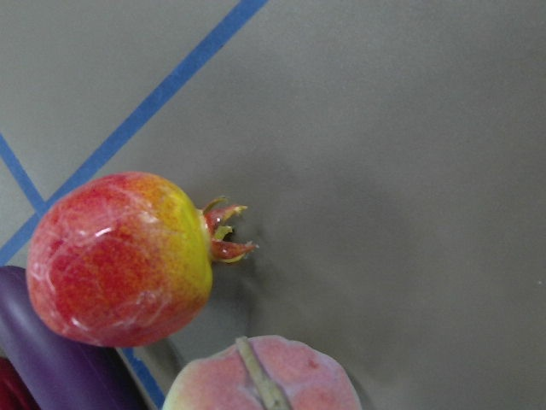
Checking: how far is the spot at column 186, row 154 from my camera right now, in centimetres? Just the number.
20.8

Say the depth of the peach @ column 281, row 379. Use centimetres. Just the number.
15.3

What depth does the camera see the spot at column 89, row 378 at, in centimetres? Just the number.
21.0

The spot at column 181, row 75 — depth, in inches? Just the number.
8.1

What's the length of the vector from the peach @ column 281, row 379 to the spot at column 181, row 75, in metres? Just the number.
0.154

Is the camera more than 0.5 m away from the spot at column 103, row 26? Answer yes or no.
No

